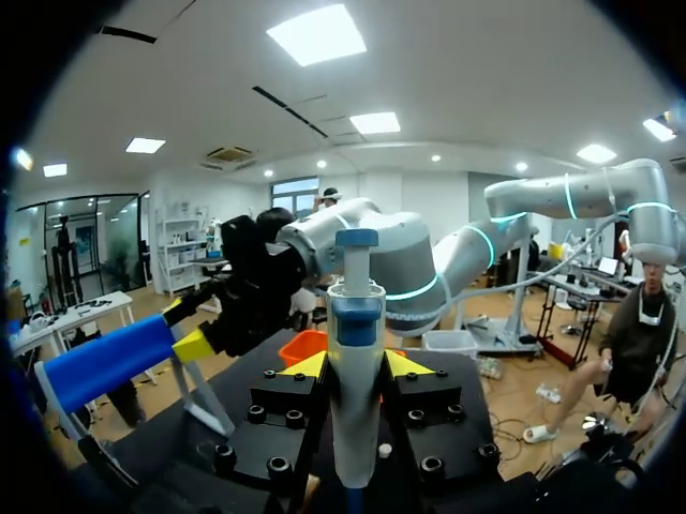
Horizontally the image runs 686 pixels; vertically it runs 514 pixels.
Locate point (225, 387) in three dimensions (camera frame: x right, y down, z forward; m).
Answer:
(-0.330, 0.308, 0.460)

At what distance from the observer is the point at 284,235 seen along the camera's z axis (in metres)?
0.301

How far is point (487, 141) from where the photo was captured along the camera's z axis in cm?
284.7

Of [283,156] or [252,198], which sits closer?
[283,156]

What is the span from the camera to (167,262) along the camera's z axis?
3178mm

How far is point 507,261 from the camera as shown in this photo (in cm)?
382.4

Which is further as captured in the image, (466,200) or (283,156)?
(466,200)

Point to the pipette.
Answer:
[356, 322]

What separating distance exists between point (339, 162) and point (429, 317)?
4739 mm

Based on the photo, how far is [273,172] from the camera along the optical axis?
488.9 cm

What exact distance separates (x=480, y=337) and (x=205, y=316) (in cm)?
339.1

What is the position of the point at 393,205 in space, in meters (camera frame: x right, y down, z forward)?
(0.902, -1.411, 4.939)

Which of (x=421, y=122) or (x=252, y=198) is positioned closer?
(x=421, y=122)

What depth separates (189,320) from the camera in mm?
2425

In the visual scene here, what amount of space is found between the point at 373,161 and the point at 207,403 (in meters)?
4.763

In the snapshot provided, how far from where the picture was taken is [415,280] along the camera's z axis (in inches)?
11.26

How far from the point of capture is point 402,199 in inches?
196.04

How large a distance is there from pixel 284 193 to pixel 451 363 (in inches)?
249.15
